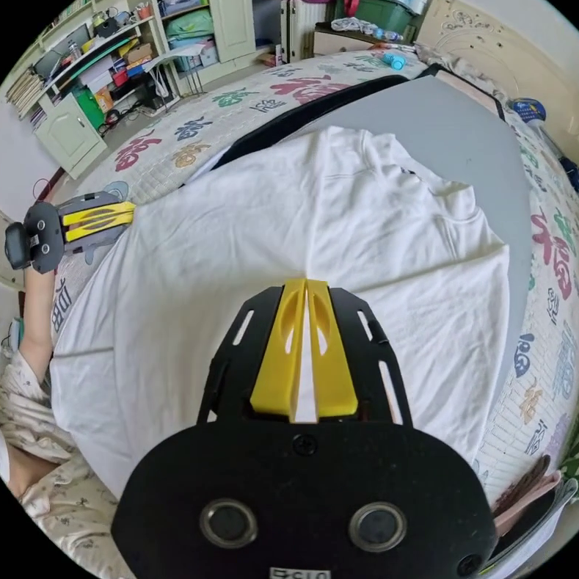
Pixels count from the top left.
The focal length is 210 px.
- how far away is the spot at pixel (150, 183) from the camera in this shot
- 0.321 m
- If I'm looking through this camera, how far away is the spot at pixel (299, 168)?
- 0.299 m
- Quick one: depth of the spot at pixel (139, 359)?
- 0.232 m
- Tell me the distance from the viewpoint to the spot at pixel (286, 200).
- 0.282 m
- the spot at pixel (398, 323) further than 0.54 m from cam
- nope
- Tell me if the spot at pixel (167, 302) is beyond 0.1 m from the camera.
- yep
